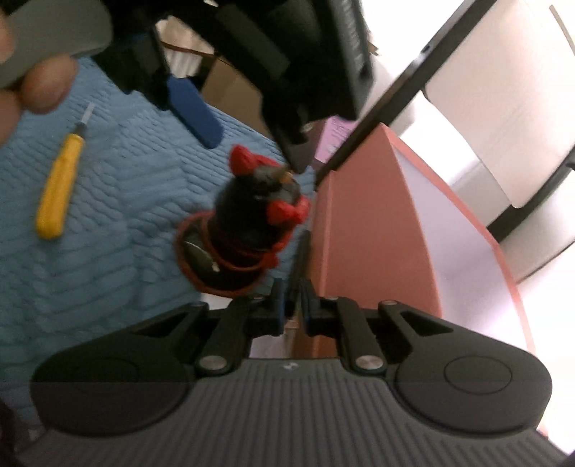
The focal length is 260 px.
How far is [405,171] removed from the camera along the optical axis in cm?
31.1

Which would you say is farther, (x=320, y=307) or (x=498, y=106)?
(x=498, y=106)

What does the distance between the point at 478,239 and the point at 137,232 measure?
1.509ft

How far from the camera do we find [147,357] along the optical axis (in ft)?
0.173

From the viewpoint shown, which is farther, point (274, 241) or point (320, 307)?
point (274, 241)

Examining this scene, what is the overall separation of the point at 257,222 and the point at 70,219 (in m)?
0.149

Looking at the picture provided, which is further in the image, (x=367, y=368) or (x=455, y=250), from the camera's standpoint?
(x=455, y=250)

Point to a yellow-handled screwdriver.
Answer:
(59, 187)

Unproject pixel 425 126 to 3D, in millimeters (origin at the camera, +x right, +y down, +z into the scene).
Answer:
(507, -367, 887)

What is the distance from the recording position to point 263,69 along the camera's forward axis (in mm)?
86

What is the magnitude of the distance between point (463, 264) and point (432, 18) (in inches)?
44.09

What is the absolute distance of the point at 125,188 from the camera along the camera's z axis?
0.196 metres

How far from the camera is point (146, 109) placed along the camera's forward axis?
257 mm

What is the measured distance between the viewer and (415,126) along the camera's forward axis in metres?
0.943

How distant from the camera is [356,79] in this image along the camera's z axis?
78mm

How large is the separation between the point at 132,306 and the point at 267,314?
0.387 feet

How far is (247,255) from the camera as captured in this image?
19.3cm

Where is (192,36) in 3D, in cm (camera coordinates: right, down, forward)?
(-24.5, -45.4, 50.0)
